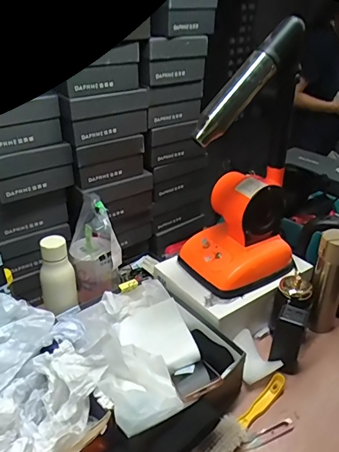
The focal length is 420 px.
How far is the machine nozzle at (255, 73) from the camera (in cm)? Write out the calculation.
Opposite edges: (303, 23), (194, 140)
Actual size ≈ 27.9 cm
Size in the image = √((303 - 194)² + (140 - 23)²) = 160 px
Distance from the camera = focal length · actual size / size in the image = 420 · 27.9 / 160 = 73.2 cm
